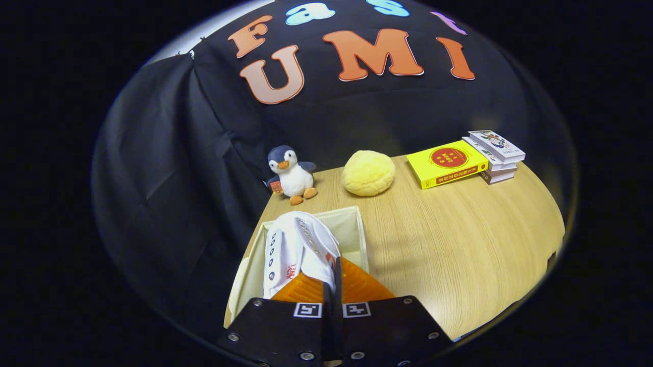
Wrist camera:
How much distance separates the camera from the round yellow plush cushion @ <368, 172>? A rough figure will do.
Answer: Approx. 466 mm
What's the depth to the yellow book @ <446, 163>? A rough figure will do.
Answer: Approx. 457 mm
What depth would a depth sensor at the camera report for the plush penguin @ <292, 173>? A rough figure will do.
Answer: Approx. 554 mm
what is distance of the wooden table @ <458, 245> to the camera
A rough figure will do.
Answer: Approx. 292 mm
What's the depth to the point at <202, 160>? A rough figure will do.
Answer: Approx. 671 mm
Distance of the round yellow plush cushion @ <368, 172> relative to the wooden table @ <458, 245>? A rough figure will do.
Answer: Approx. 335 mm
Taking depth into account, what's the distance between the plush penguin @ <292, 173> and the yellow book @ <446, 163>? A rough figure will do.
Answer: Approx. 524 mm
closer to camera: the point at <392, 92> or the point at <463, 156>?
Answer: The point at <463, 156>
